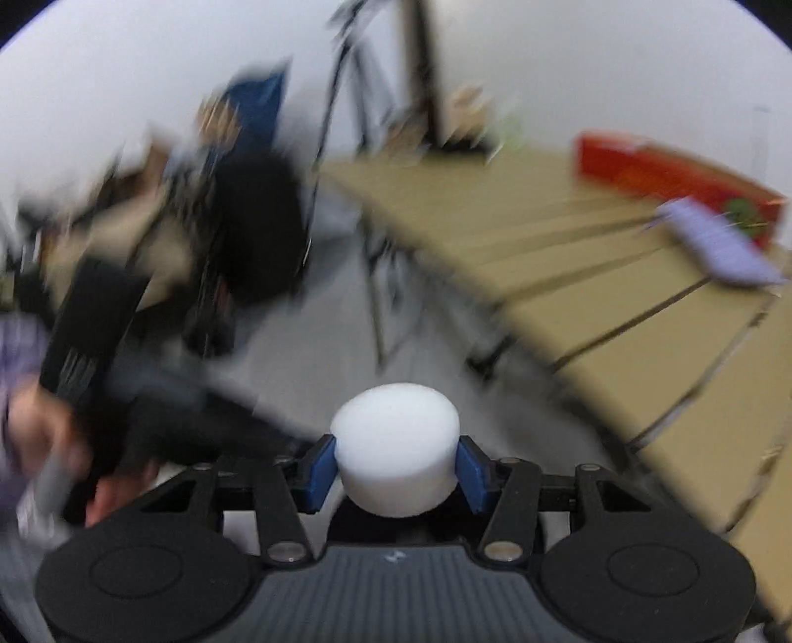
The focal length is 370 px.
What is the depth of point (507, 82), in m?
1.887
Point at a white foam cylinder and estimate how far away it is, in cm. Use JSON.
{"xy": [397, 434], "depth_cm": 12.9}
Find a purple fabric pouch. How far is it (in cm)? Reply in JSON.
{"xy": [683, 215], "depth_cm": 26.2}
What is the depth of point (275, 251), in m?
1.081
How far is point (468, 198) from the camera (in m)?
0.399
